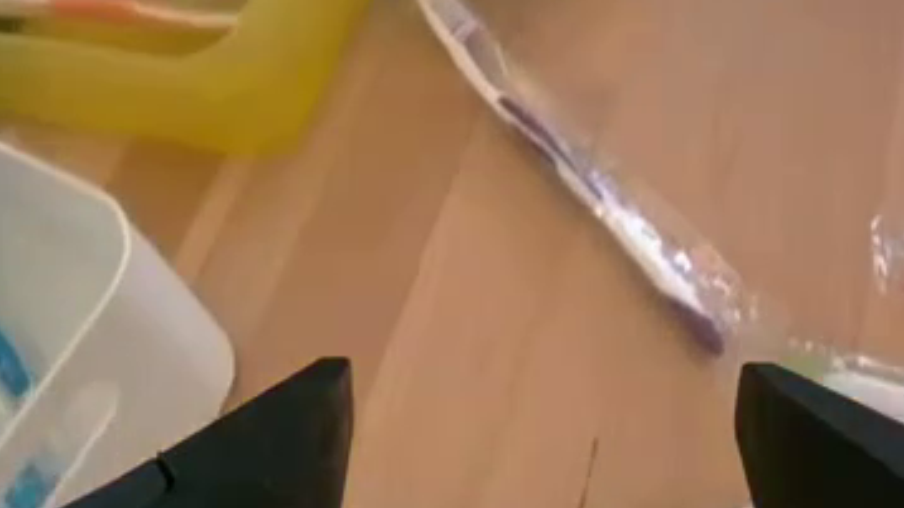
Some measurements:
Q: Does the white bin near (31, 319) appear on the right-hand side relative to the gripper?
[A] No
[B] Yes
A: A
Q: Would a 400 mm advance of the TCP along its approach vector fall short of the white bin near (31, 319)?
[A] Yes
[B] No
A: B
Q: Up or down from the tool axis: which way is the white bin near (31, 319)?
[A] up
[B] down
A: B
